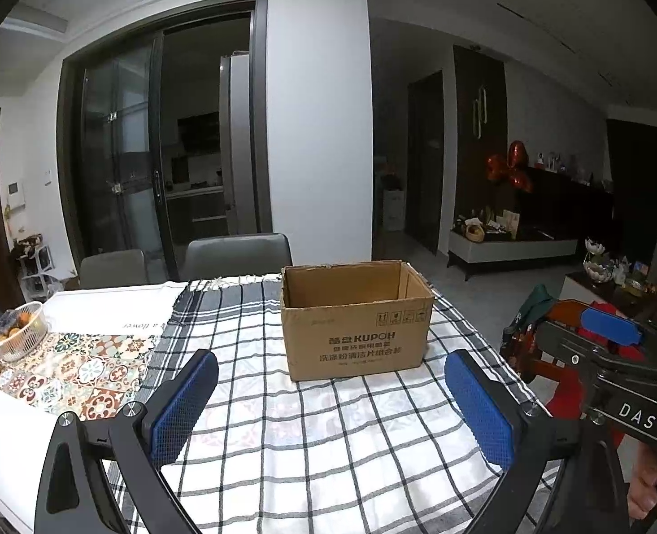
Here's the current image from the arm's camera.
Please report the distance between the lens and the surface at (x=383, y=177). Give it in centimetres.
374.2 centimetres.
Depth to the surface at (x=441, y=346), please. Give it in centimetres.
50.7 centimetres.
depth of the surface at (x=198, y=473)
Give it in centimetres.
26.2 centimetres.
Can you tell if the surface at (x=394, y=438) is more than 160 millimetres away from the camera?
Yes.
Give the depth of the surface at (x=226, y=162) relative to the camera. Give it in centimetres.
161.3 centimetres.
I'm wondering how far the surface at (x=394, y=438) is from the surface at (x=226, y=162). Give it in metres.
1.752 metres.
